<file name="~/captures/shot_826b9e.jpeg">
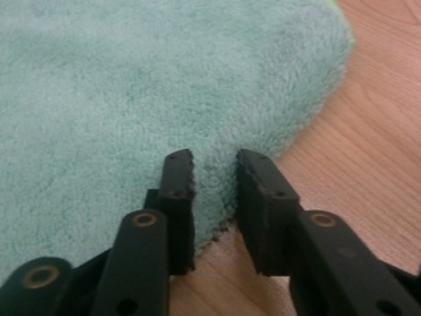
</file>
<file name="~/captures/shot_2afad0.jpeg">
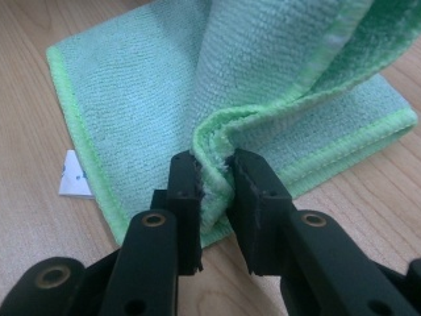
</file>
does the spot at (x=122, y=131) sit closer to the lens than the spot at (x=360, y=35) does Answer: Nope.
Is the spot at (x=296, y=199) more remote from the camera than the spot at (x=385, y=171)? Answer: Nope.
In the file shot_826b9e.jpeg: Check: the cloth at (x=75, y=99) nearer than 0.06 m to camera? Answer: Nope.
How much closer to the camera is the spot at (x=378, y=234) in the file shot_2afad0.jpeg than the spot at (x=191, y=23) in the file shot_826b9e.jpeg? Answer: 0.028 m.
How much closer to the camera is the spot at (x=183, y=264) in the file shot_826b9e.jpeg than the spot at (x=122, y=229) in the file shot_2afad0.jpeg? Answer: 0.037 m.
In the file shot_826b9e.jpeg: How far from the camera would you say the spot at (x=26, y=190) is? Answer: 0.096 m.
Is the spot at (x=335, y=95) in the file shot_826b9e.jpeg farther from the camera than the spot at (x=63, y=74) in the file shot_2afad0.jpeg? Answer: Nope.
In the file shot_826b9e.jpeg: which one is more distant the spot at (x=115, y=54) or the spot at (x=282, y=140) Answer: The spot at (x=115, y=54).
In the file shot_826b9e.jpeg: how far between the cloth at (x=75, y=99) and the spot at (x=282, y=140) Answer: 0.087 m.
